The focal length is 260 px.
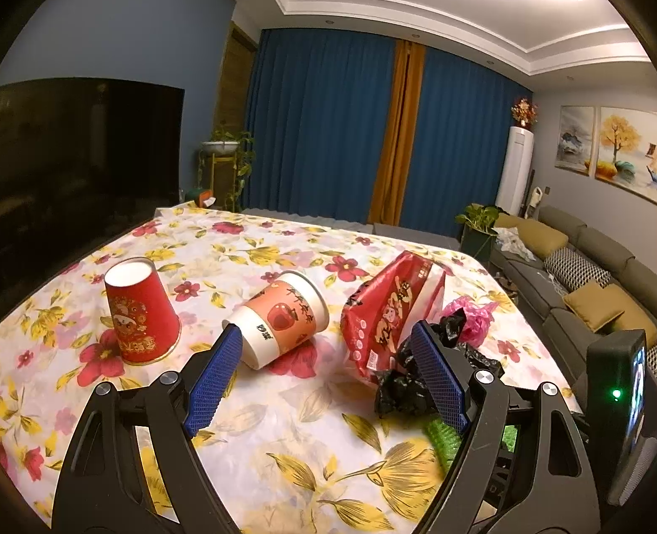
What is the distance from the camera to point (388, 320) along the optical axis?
22.6cm

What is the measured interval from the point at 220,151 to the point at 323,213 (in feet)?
5.13

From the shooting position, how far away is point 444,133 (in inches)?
96.90

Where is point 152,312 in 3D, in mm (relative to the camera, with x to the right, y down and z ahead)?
(-150, 40, 179)

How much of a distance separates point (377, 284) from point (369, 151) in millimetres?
2807

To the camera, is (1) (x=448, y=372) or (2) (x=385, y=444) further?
(2) (x=385, y=444)

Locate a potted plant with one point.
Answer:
[481,228]

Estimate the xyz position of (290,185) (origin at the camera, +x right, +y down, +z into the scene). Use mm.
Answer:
(-444, -961, 2891)

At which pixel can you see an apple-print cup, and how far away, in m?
(284, 317), 0.205 m

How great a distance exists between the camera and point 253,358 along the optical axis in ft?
0.63

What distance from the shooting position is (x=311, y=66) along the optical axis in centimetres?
226.1

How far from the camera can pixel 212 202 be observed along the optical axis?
5.403 ft

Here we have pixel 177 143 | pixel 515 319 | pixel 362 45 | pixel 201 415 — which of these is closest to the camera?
pixel 201 415

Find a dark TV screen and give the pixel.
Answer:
(79, 161)

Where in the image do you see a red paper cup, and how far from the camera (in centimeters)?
[139,312], 16.7 centimeters

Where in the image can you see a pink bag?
[476, 317]

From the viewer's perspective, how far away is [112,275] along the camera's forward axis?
0.523 ft

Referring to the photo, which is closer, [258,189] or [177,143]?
[177,143]

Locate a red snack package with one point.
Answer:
[388,312]

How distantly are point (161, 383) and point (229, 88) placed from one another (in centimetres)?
289.9

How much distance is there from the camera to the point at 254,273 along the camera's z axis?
0.36 m

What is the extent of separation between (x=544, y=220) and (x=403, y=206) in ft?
5.59

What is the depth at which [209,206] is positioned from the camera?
5.361 feet
